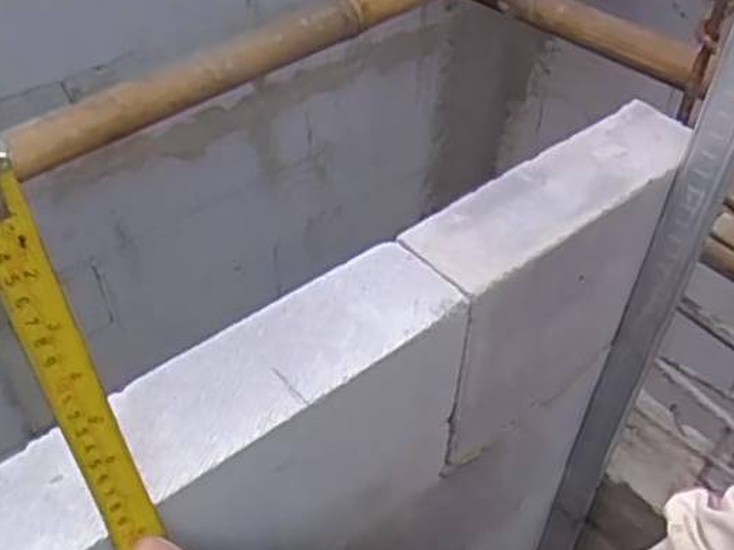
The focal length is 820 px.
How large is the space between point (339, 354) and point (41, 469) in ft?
0.543

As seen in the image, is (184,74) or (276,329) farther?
(184,74)

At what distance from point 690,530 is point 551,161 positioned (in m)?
0.267

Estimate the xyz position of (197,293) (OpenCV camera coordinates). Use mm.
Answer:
(-402, 46, 1945)

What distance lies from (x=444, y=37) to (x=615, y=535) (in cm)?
135.0

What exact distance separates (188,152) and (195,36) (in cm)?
26.0

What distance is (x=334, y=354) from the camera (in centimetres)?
46.3

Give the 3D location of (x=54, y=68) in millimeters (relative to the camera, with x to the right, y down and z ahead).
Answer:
(-535, -352, 1443)

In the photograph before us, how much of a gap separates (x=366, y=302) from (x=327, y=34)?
0.930m

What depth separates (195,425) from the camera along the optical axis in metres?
0.430

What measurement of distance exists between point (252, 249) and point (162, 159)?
0.378 m

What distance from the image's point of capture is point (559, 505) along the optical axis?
0.917 m

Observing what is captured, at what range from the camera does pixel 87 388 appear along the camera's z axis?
1.128ft

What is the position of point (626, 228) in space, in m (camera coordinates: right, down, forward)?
(0.188, -0.034, 0.589)

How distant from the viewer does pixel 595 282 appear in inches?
24.30

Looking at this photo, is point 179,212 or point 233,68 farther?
point 179,212

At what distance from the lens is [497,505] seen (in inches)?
32.42

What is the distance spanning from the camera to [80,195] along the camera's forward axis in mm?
1604

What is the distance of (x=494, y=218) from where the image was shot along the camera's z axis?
1.786 ft

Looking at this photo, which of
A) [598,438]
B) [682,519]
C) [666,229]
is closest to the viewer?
[682,519]

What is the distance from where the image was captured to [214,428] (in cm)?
42.8

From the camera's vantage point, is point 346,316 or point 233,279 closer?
point 346,316

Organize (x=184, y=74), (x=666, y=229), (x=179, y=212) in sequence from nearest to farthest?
(x=666, y=229)
(x=184, y=74)
(x=179, y=212)
